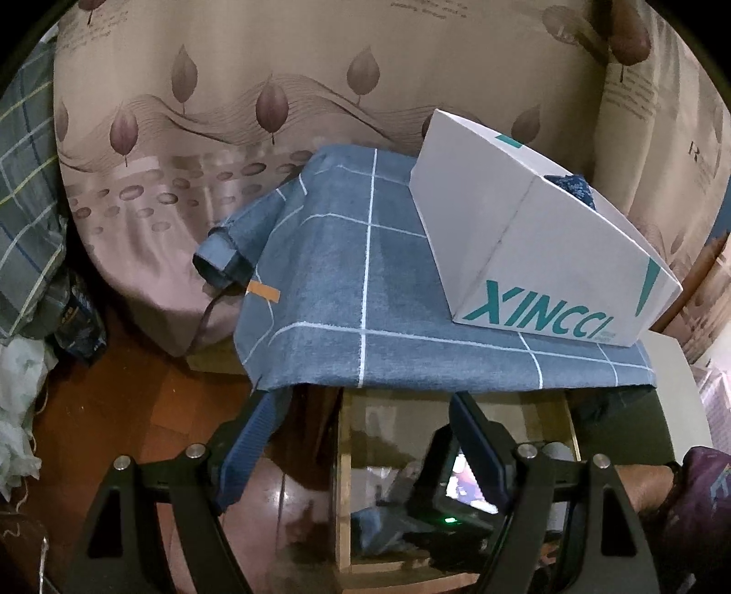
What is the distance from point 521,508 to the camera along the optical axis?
0.049 meters

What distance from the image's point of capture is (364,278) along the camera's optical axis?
0.196 metres

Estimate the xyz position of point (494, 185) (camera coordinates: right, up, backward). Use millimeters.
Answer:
(81, 78, -141)

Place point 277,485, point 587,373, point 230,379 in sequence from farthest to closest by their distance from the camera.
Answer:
point 230,379, point 277,485, point 587,373

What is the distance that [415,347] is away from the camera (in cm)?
16.3

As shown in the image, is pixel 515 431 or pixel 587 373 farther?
pixel 515 431

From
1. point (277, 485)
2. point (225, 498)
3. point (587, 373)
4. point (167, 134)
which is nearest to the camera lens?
point (225, 498)

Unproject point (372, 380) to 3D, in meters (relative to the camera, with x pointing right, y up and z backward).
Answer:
(0.006, -0.034, -0.146)

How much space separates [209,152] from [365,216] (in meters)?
0.296

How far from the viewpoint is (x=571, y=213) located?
0.373 ft

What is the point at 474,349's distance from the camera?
17.2 centimetres

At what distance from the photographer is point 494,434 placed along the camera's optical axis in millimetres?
81

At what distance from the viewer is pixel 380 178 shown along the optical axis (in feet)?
1.071

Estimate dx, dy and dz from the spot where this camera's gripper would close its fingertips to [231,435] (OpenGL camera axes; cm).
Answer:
(-4.3, -0.5, 5.1)

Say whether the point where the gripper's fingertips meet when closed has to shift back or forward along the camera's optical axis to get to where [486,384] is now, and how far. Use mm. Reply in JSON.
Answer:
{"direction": "forward", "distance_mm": 27}

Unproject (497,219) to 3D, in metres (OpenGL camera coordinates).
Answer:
(0.078, 0.055, -0.139)

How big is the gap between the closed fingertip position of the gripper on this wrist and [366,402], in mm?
253

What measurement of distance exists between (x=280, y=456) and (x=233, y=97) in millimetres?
666

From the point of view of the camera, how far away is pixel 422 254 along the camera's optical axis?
9.26 inches

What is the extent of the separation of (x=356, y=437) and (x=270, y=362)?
0.222 metres

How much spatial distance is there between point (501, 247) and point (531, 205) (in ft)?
0.102

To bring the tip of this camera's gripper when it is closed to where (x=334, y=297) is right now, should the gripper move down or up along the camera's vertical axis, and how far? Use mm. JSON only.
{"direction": "up", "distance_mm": 46}

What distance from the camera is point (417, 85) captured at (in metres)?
0.332

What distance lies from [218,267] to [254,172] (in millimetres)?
173

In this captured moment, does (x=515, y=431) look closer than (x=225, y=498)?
No

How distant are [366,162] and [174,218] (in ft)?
1.134

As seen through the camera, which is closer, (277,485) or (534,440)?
(534,440)
